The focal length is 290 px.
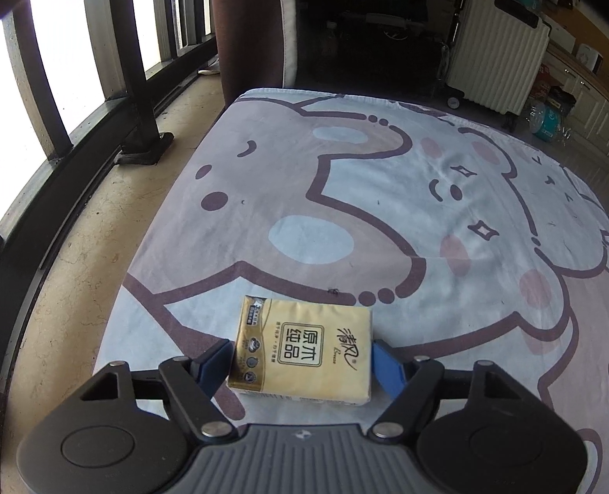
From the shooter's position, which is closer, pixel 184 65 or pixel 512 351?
pixel 512 351

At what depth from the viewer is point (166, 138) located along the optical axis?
16.11 inches

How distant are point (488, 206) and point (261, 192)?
239 millimetres

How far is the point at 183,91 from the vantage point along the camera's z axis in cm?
57.1

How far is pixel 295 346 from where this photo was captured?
13.5 centimetres

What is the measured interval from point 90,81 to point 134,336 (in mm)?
344

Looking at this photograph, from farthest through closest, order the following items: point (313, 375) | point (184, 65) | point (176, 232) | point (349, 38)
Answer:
point (349, 38) > point (184, 65) > point (176, 232) > point (313, 375)

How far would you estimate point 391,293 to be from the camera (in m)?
0.20

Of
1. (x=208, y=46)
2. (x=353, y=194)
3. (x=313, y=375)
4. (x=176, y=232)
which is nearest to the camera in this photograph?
(x=313, y=375)

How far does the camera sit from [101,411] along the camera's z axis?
5.3 centimetres

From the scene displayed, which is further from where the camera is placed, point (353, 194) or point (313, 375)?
point (353, 194)

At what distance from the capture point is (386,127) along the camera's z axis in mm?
347

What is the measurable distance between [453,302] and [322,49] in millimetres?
912

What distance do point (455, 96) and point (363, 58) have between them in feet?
1.28

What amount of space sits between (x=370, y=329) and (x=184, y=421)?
0.10 m

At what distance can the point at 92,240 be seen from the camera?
0.29 meters

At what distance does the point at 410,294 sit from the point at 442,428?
0.15 m

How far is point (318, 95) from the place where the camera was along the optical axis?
15.21 inches

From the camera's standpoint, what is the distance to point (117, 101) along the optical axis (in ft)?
0.96

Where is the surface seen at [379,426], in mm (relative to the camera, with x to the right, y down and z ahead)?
(18, 42, 57)

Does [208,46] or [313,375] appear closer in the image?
[313,375]

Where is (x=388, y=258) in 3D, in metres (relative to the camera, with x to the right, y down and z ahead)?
(0.064, 0.008, 0.215)

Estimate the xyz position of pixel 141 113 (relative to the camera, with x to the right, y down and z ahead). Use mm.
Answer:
(-227, -196, 334)
